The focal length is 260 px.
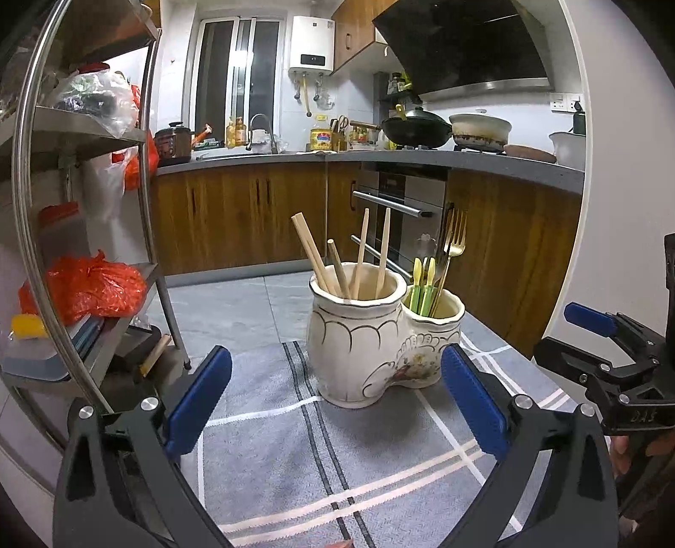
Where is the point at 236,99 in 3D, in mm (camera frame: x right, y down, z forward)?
(-833, -1456, 1708)

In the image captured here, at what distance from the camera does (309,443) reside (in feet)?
0.677

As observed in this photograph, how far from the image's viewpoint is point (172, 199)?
1286 millimetres

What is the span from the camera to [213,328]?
3.822ft

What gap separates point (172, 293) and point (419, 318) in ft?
5.443

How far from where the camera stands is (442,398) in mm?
256

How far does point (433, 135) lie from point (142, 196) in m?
1.175

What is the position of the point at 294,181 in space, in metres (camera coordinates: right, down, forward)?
(-0.265, -0.567, 1.524)

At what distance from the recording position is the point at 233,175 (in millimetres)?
1377

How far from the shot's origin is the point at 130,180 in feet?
3.031

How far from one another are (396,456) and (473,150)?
0.953m

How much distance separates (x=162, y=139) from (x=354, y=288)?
1.681 meters

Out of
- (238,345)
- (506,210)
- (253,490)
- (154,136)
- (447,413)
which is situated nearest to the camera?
(253,490)

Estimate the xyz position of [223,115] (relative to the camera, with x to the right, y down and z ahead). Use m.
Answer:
(-0.940, -1.319, 1.723)

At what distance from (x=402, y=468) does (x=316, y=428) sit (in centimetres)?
9.2

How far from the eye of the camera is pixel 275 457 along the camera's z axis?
0.614ft

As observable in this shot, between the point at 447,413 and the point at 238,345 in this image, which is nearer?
the point at 447,413

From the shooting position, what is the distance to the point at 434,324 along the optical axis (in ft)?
0.765

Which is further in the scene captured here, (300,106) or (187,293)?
(300,106)

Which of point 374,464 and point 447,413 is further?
point 447,413

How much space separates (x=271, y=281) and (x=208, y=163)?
0.841 meters

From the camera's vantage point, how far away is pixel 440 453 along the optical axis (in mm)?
190

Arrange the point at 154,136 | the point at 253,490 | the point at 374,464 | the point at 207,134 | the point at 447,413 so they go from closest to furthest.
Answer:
the point at 253,490 → the point at 374,464 → the point at 447,413 → the point at 154,136 → the point at 207,134
